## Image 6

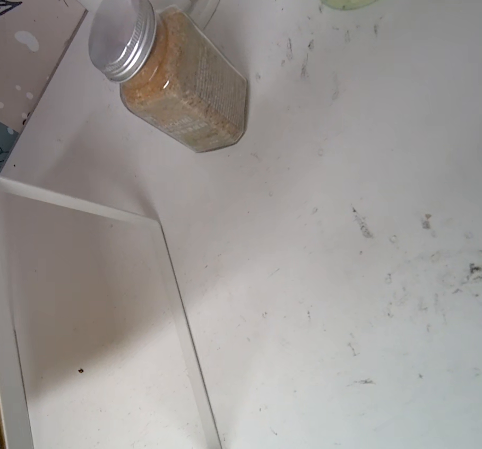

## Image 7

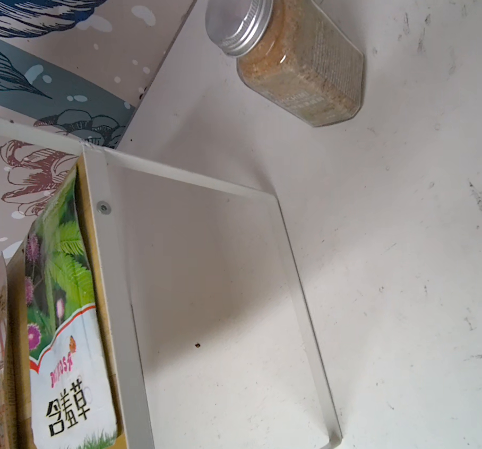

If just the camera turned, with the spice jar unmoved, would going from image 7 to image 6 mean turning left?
No
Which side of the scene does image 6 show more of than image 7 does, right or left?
Right
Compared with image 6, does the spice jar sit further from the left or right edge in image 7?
Left
